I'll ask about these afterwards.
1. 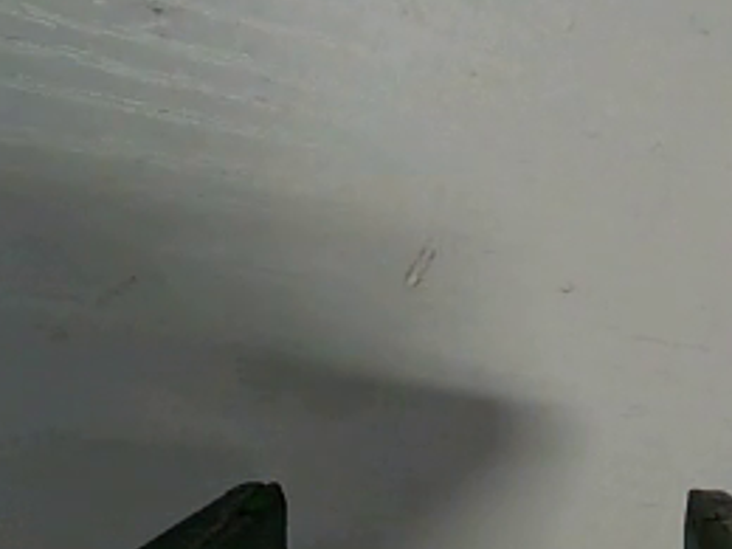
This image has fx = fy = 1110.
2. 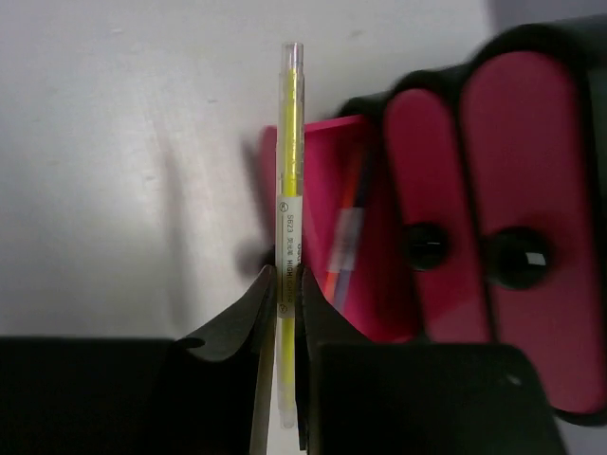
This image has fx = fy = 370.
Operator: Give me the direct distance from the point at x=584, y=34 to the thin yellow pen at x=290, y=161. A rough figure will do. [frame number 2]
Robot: 13 cm
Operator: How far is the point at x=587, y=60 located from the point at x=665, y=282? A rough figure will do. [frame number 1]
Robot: 4 cm
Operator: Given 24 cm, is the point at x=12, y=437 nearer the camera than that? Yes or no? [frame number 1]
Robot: yes
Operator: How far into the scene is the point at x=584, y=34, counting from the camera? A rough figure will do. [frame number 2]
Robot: 15 cm
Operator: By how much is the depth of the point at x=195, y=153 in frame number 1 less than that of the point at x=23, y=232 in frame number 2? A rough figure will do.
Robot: 7 cm
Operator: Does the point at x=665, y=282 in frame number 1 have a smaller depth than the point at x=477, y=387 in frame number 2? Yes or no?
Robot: no
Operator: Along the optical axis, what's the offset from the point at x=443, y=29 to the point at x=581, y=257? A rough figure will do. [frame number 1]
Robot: 2 cm
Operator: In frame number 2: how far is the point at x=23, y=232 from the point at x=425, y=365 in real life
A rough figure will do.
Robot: 24 cm
